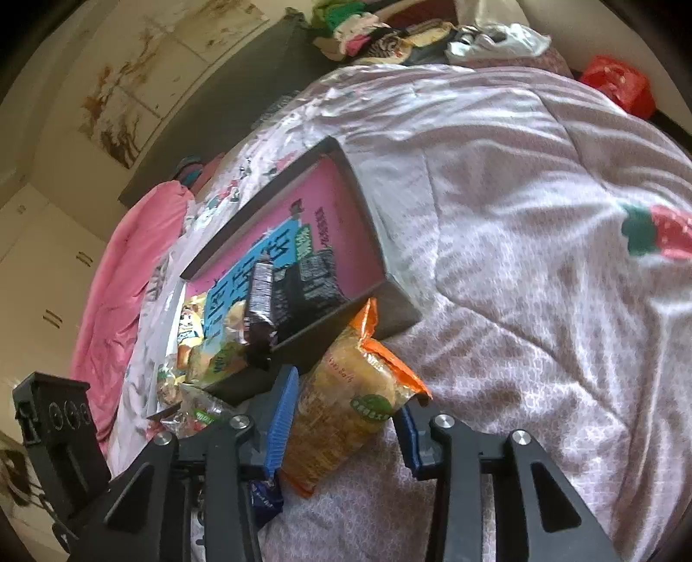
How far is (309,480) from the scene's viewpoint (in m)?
0.110

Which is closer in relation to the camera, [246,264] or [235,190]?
[246,264]

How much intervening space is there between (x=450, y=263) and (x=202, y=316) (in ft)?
0.873

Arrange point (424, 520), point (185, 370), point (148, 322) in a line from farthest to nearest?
point (148, 322)
point (185, 370)
point (424, 520)

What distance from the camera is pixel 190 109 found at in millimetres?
1383

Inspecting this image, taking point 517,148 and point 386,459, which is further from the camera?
point 517,148

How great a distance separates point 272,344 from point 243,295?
0.129m

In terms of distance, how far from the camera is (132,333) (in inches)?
22.99

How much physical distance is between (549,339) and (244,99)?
84.45 inches

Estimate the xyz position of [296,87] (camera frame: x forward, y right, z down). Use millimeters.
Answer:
(1396, -325, -1513)

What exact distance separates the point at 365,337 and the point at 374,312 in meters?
0.013

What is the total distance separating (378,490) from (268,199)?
1.011 ft

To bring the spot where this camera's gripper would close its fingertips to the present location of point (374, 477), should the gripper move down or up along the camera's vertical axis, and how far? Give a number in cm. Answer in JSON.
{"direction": "down", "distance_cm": 4.3}

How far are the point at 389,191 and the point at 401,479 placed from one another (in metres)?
0.187

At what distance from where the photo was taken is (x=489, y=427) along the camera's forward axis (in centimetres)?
8.3

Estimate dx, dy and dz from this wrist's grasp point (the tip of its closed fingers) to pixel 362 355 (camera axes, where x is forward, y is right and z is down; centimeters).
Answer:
(-3.5, 0.6, -1.7)

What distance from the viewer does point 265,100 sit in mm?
1437

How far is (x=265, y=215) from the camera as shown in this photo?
12.02 inches

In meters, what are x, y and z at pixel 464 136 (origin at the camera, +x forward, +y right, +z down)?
(0.151, 0.088, -0.121)

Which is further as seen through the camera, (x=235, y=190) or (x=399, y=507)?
(x=235, y=190)

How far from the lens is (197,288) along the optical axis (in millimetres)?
344

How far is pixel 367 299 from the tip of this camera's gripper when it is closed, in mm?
43

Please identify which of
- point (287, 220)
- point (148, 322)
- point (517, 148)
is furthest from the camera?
point (148, 322)

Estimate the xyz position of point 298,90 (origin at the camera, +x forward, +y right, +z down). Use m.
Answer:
(1.412, -0.316, -1.493)

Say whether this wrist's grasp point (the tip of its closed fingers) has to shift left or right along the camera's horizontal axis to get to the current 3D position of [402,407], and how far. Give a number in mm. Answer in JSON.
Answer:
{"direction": "right", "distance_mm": 20}

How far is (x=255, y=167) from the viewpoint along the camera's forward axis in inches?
19.90

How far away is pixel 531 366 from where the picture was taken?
0.267 ft
